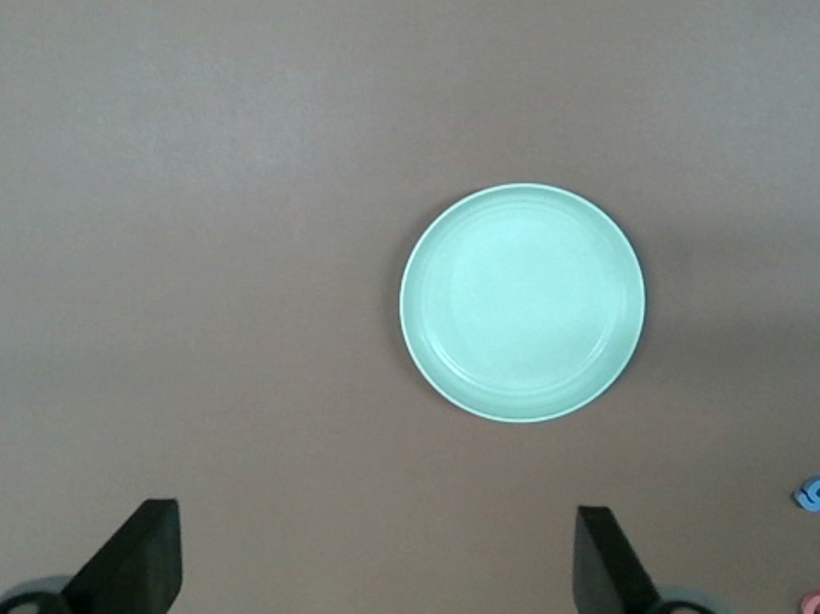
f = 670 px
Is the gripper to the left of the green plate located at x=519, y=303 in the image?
Yes
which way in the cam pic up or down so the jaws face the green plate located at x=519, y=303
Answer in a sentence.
Head up to aim at the green plate located at x=519, y=303.
